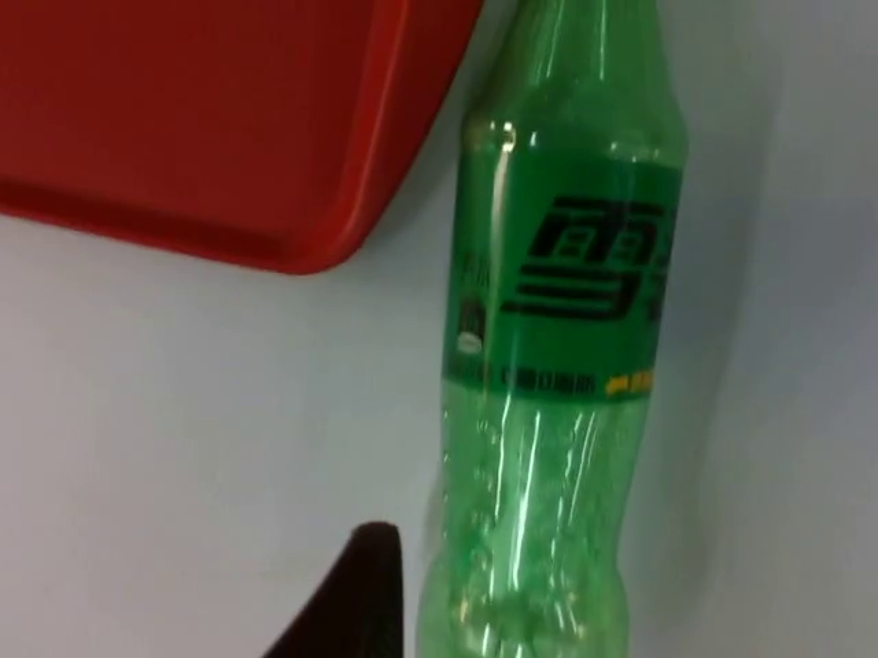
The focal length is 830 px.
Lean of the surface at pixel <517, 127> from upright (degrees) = 54
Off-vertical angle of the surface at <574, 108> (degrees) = 65
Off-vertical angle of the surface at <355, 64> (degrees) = 87
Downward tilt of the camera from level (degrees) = 82
